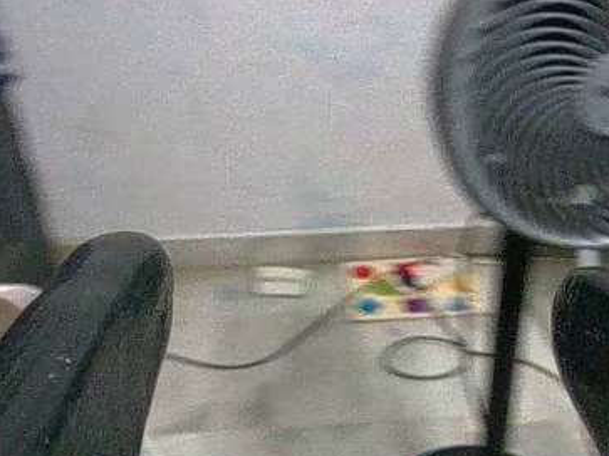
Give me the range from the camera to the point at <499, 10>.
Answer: Close to 18.8 in.
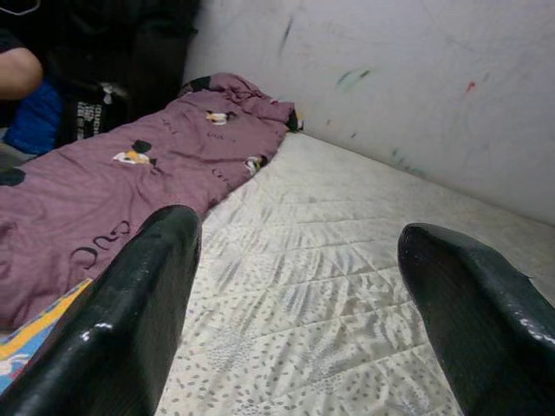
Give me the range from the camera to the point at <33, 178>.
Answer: Close to 28.1 in.
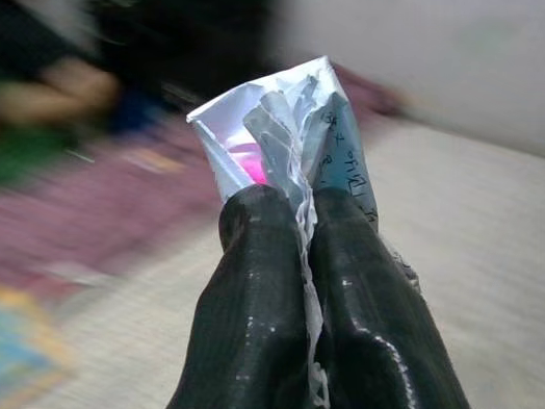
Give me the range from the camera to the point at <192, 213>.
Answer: Close to 31.1 in.
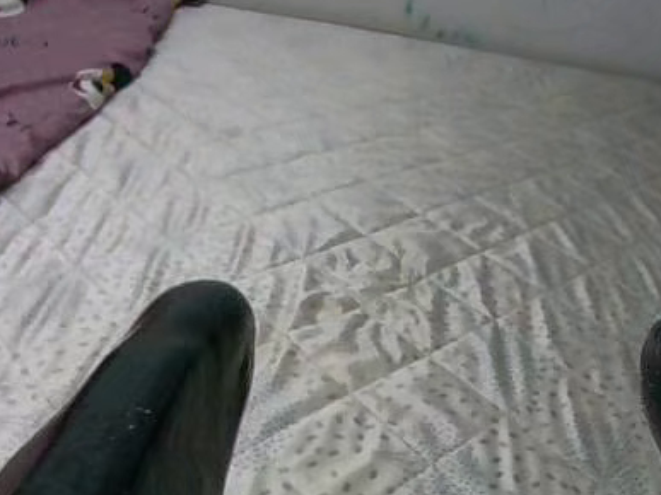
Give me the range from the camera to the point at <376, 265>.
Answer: Close to 30.2 in.
